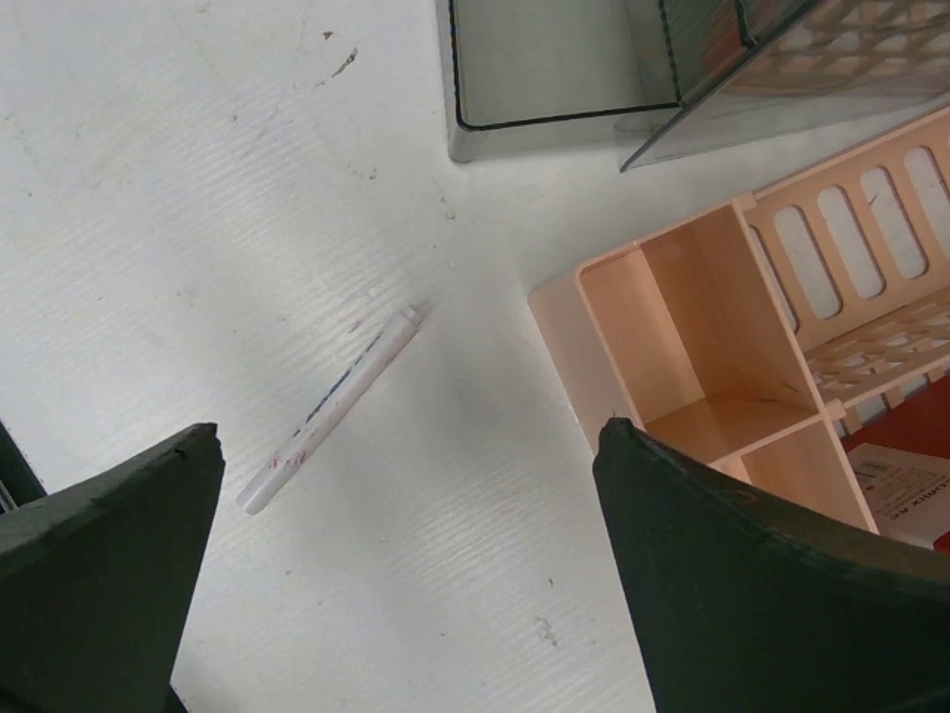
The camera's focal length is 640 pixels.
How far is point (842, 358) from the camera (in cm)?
27.7
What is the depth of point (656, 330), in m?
0.309
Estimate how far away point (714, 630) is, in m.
0.093
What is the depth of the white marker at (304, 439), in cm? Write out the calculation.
Actual size ≈ 12.5 cm
Edges: (244, 510), (415, 312)
Apparent size = √((415 - 244)² + (510 - 312)²) = 262 px
Distance = focal length · actual size / apparent size = 640 · 12.5 / 262 = 30.5 cm
